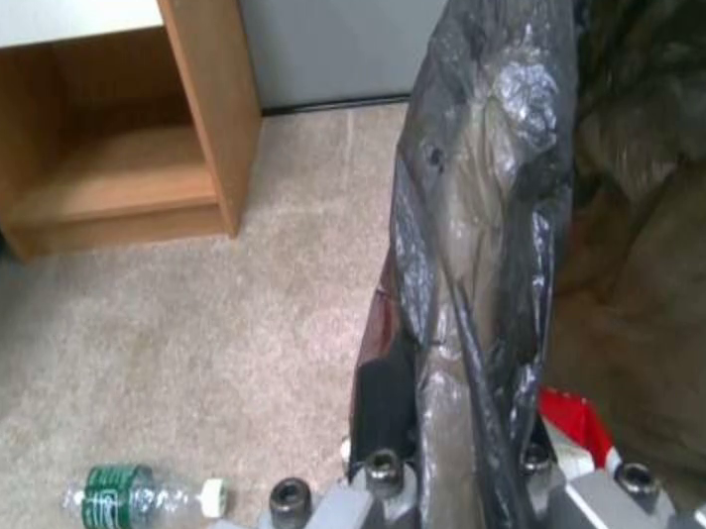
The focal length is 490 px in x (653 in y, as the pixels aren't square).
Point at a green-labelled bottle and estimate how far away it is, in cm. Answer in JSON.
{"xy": [138, 499], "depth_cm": 58.8}
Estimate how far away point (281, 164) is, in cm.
101.0
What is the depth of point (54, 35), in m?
0.655
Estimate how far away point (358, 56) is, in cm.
105.2
